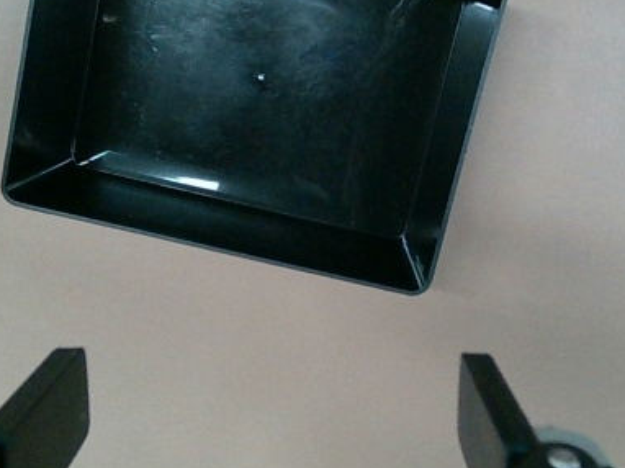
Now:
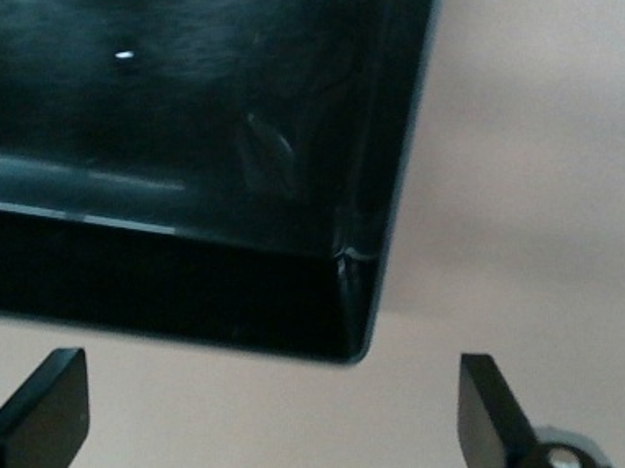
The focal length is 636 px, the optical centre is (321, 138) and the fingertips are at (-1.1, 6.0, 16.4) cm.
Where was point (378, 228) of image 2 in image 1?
[437, 216]
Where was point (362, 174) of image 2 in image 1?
[426, 174]
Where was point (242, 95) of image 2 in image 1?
[343, 111]
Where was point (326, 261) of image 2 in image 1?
[393, 240]
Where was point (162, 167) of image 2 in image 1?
[278, 160]
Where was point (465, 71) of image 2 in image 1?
[501, 108]
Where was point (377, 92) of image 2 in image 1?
[437, 117]
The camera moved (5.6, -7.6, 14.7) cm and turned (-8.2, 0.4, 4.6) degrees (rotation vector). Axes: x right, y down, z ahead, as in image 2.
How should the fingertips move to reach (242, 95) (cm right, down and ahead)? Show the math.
In image 1: (343, 111)
Lens distortion: small
With the camera's turn undone = (343, 111) rotated by (8.2, -0.4, -4.6) degrees = (333, 17)
Disparity in x = 333 - 242 = 91 px
Pixels from centre = 333 - 321 = 12 px
Depth = (focal length × move right - pixels from centre × move ahead) / disparity = (636 × 5.6 - 12 × 14.7) / 91 = (3561.6 - 176.4) / 91 = 3385.2 / 91 = 37.2 cm
Right of the camera = (x - centre x) × depth / focal length = (242 - 321) × 37.2 / 636 = -4.6 cm
Down from the camera = (y - centre y) × depth / focal length = (95 - 138) × 37.2 / 636 = -2.5 cm
From the fingertips = (right, down, depth) - fingertips = (-4.6, -2.5, 37.2) - (-1.1, 6.0, 16.4) = (-3.5, -8.5, 20.8) cm
If I closed now, would that point be between the fingertips? no
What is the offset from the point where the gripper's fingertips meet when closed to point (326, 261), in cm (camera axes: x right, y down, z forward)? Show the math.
In image 1: (393, 240)
Lens distortion: small
With the camera's turn undone = (393, 240) rotated by (8.2, -0.4, -4.6) degrees = (392, 142)
Disparity in y = 142 - 261 = -119 px
Pixels from centre = 142 - 138 = 4 px
Depth = (focal length × move down - pixels from centre × move ahead) / disparity = (636 × (-7.6) - 4 × 14.7) / (-119) = (-4833.6 - 58.8) / (-119) = -4892.4 / (-119) = 41.1 cm
Right of the camera = (x - centre x) × depth / focal length = (326 - 321) × 41.1 / 636 = 0.3 cm
Down from the camera = (y - centre y) × depth / focal length = (261 - 138) × 41.1 / 636 = 7.9 cm
From the fingertips = (right, down, depth) - fingertips = (0.3, 7.9, 41.1) - (-1.1, 6.0, 16.4) = (1.4, 1.9, 24.7) cm
If I closed now, would that point be between the fingertips? no
